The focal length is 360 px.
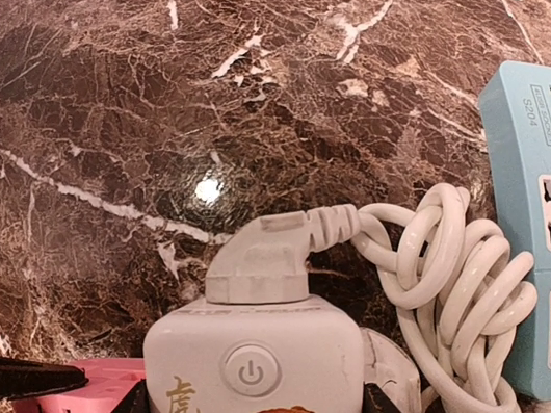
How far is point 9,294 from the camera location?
177 mm

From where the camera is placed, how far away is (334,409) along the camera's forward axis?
77mm

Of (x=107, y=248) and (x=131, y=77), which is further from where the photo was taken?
(x=131, y=77)

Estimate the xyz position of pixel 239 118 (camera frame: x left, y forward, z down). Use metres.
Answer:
(0.019, 0.185, -0.047)

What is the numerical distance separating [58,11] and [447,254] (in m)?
0.334

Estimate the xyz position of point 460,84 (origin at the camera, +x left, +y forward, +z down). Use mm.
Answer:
(-104, 175, -69)

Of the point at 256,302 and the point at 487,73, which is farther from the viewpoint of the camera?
the point at 487,73

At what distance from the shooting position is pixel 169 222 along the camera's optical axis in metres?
0.175

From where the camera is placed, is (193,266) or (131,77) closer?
(193,266)

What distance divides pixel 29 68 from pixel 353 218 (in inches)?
10.80

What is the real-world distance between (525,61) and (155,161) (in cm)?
23.2

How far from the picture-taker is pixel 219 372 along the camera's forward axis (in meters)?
0.078

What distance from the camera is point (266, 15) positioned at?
0.203 metres

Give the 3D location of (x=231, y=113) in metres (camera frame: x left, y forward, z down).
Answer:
(0.023, 0.186, -0.050)

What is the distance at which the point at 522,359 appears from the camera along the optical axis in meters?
0.118

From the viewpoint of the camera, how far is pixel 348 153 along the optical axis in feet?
0.566

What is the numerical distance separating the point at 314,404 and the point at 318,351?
14 millimetres

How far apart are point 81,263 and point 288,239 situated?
0.130m

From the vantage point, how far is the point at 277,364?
0.255 ft

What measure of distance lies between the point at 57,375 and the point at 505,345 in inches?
6.16

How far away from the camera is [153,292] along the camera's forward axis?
167 millimetres

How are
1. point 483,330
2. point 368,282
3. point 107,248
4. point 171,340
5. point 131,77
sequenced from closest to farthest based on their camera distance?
point 171,340 → point 483,330 → point 368,282 → point 107,248 → point 131,77

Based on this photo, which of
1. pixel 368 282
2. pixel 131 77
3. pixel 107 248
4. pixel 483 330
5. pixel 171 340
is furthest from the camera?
pixel 131 77
